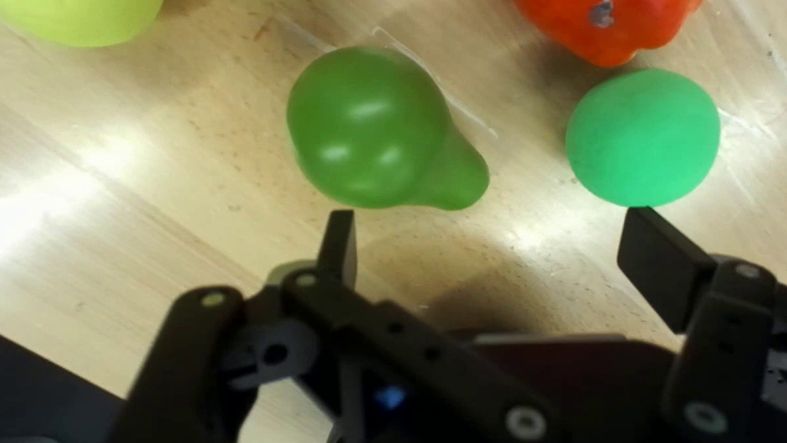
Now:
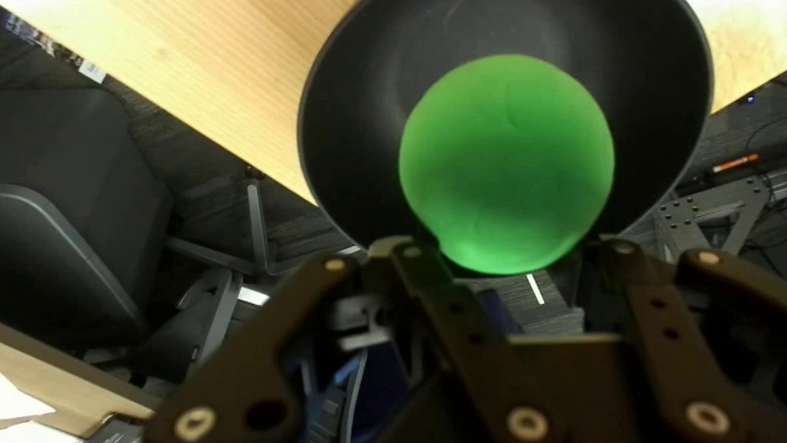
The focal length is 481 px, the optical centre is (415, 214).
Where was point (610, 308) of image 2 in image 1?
on the gripper
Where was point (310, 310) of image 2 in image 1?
on the gripper
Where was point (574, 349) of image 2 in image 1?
on the gripper
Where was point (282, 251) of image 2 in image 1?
out of view
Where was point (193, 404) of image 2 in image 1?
on the gripper
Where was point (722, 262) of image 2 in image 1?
on the gripper
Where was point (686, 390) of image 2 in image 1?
on the gripper
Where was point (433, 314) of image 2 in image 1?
on the gripper
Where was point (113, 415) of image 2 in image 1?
out of view
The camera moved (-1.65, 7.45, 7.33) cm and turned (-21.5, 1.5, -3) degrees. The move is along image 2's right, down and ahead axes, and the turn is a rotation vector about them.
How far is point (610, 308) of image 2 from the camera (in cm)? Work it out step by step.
Same point in image 1: it moves with the camera, so can't triangulate
Estimated depth ≈ 11.2 cm
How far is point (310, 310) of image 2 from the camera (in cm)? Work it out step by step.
Same point in image 1: it moves with the camera, so can't triangulate
Estimated depth ≈ 10.3 cm
